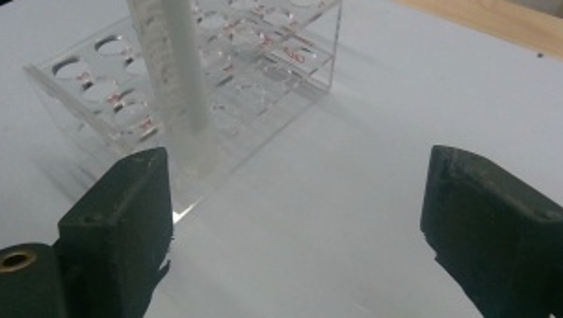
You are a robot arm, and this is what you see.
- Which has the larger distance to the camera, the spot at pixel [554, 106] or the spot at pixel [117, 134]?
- The spot at pixel [554, 106]
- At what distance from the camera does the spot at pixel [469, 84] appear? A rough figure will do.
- 29 cm
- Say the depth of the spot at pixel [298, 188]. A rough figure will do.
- 23 cm
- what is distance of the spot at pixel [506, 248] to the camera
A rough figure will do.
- 8 cm
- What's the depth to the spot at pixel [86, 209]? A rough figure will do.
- 7 cm
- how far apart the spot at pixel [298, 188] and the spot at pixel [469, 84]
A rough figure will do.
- 15 cm
